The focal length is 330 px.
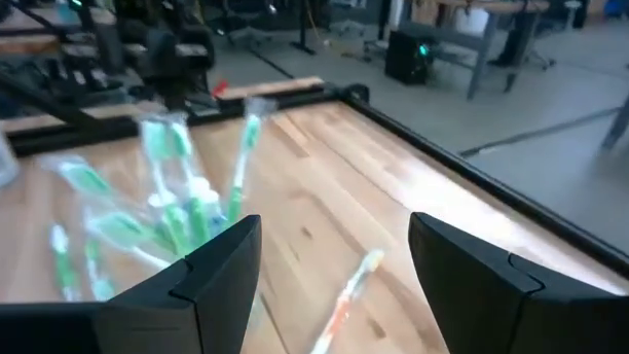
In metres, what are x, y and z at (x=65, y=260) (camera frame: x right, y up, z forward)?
(-0.271, -0.091, 0.357)

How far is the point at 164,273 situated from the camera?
0.068 meters

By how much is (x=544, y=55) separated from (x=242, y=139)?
4.843 m

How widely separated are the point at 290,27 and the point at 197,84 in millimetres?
4828

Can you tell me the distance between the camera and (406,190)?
493 mm

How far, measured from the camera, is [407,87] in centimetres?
337.8

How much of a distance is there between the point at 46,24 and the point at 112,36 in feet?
4.562

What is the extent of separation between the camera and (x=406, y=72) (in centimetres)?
340.7

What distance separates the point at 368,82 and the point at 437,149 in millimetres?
3075

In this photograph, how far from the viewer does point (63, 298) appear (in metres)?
0.323

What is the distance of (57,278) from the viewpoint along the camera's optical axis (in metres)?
0.343

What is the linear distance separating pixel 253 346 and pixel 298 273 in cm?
9.0

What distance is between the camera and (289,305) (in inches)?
12.90

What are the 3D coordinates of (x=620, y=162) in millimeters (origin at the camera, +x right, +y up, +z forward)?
(2034, 99, 2231)

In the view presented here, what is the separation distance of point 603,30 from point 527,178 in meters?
4.105

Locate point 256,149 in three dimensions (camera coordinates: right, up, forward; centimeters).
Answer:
(-10.1, 4.8, 58.5)

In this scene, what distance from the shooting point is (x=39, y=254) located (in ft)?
1.213

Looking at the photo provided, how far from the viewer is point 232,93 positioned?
2.626 ft

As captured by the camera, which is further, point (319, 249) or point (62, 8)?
point (62, 8)

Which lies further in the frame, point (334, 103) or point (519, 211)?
point (334, 103)

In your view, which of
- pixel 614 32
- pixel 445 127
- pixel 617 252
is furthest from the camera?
pixel 614 32

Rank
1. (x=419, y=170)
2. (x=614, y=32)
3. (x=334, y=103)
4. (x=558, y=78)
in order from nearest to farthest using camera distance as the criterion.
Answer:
(x=419, y=170) < (x=334, y=103) < (x=558, y=78) < (x=614, y=32)

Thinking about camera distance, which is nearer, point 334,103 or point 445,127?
point 334,103
